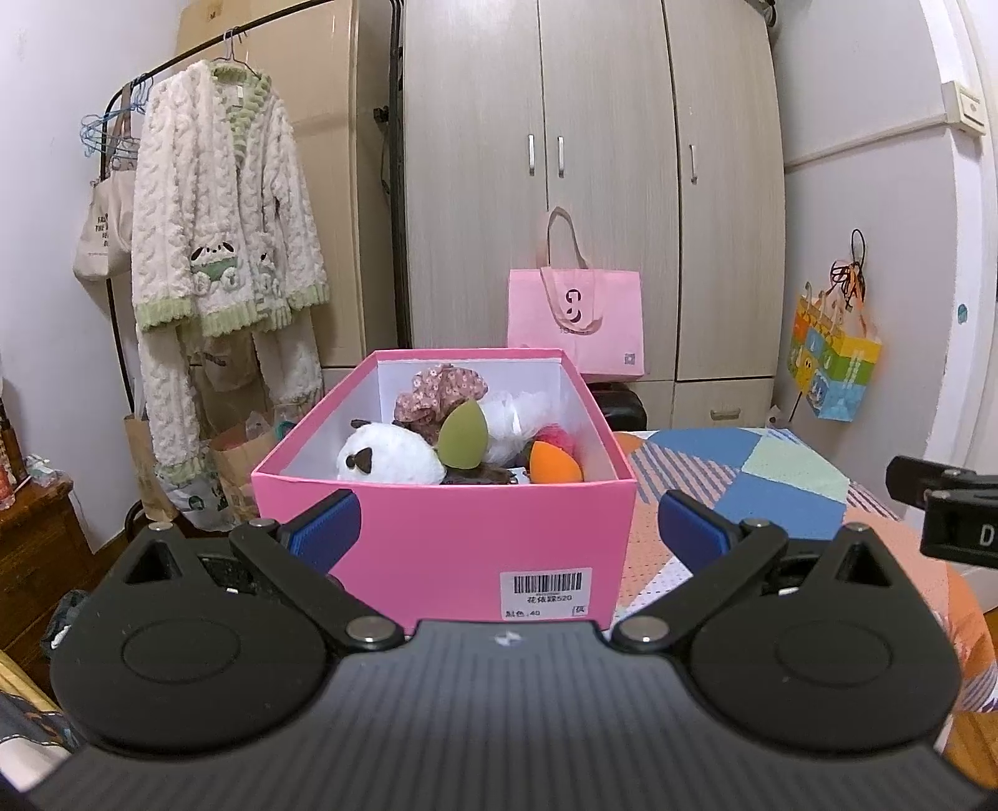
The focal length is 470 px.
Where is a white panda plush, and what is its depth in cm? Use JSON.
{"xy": [387, 461], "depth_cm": 34.5}
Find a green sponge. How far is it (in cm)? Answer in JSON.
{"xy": [463, 436], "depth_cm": 37.2}
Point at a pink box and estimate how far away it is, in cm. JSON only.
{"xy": [450, 537], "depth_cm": 22.6}
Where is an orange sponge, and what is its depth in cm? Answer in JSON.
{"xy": [554, 464], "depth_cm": 36.9}
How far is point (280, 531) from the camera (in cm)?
10.1
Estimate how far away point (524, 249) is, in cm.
111.9
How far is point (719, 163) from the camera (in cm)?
105.5
